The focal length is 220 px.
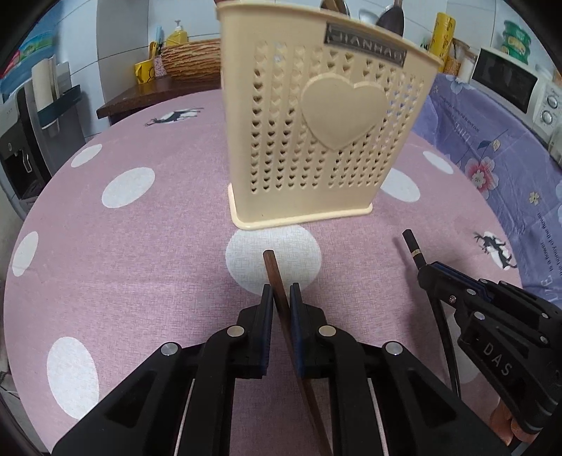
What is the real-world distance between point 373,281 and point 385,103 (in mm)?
127

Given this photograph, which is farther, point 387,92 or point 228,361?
point 387,92

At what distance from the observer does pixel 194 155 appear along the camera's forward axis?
0.766 ft

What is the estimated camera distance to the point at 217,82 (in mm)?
484

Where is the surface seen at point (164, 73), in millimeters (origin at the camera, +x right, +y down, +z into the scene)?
(-494, -684, 614)

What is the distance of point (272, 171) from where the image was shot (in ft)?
0.443

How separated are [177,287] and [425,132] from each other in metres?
0.848

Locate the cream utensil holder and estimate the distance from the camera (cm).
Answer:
(316, 133), 11.5 cm

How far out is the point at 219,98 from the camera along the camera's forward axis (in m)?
0.385

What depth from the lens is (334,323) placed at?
13.0 centimetres

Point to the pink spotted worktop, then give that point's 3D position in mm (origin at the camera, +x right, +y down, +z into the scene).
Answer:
(140, 253), at (-114, 14, 146)

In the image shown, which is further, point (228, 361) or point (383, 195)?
point (383, 195)

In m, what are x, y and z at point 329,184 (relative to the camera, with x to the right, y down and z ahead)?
(0.036, -0.039, 0.158)

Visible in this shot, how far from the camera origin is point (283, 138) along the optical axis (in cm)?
11.5

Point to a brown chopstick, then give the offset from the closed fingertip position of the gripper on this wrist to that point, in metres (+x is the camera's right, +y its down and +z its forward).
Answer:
(277, 280), offset (-0.003, -0.006, 0.002)

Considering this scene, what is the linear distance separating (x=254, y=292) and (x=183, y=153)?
201 mm

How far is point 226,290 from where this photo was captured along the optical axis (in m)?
0.138

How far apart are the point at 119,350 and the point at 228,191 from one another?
16.3cm

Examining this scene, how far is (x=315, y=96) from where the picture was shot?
0.094 metres

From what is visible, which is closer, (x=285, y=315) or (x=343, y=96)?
(x=343, y=96)
